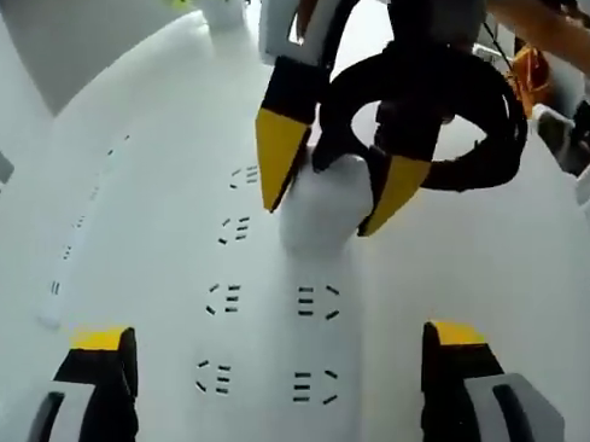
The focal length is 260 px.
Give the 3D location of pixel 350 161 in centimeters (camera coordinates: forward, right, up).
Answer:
(10.7, 2.4, 2.6)

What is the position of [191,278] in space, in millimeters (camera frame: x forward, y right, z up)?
(168, -73, -41)

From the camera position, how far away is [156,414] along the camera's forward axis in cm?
11.3

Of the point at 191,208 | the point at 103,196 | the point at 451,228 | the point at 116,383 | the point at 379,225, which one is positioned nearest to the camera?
the point at 116,383

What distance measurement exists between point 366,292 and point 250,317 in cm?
7.2

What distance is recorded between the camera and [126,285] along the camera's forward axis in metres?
0.169

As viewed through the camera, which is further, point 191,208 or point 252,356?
point 191,208

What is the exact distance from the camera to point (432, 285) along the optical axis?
14.8 cm

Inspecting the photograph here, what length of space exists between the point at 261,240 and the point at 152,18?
2.289 m

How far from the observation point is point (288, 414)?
3.89 inches

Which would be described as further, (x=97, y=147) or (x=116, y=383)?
(x=97, y=147)

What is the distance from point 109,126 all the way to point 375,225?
1.489ft

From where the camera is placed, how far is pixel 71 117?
44.5 cm

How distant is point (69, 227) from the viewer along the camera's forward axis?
0.701 feet

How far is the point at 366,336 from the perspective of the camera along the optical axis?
0.136 m

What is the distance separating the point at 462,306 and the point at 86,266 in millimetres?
315

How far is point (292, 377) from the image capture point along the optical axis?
0.365 feet

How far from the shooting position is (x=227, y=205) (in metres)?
0.201

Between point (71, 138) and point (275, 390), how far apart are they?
0.576 metres

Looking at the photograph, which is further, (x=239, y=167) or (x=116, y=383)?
(x=239, y=167)

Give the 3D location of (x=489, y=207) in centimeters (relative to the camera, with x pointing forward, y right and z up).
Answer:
(17.2, 16.7, 1.0)

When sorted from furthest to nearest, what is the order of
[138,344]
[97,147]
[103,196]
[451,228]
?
[97,147] → [103,196] → [451,228] → [138,344]

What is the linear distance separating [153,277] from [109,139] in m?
0.281
